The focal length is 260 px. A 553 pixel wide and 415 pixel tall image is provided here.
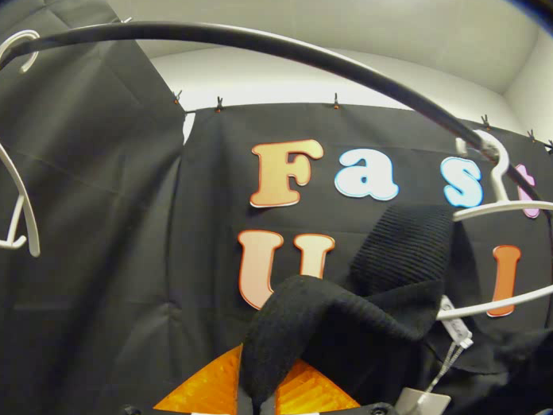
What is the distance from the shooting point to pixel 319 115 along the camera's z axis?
109.1 cm

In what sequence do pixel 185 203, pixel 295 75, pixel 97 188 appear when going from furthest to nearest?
1. pixel 295 75
2. pixel 185 203
3. pixel 97 188

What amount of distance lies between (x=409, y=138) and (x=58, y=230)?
128.4 cm

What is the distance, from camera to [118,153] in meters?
0.731

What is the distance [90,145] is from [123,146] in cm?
16.1

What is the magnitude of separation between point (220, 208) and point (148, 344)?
0.665 meters

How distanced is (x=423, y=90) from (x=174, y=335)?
1897mm

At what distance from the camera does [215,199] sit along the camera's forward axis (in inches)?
40.25

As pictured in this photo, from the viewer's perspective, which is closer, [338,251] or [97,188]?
[97,188]

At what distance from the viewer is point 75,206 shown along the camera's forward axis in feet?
1.789

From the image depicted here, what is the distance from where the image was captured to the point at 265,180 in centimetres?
99.9

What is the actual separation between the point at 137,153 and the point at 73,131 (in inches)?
12.54

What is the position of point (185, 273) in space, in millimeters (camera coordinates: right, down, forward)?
(-344, 283, 887)

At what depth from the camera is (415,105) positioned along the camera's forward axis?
174mm

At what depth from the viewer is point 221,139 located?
3.726ft

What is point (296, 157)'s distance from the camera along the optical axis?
1020mm

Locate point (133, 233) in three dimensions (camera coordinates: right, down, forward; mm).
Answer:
(-502, 95, 791)

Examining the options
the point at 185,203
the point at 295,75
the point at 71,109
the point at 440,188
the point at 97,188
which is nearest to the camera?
the point at 71,109

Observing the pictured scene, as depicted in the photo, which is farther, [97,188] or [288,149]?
[288,149]

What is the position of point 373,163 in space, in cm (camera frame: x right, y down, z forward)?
(37.6, -19.9, 92.8)

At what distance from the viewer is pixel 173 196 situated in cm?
100.8

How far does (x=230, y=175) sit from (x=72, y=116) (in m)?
0.676
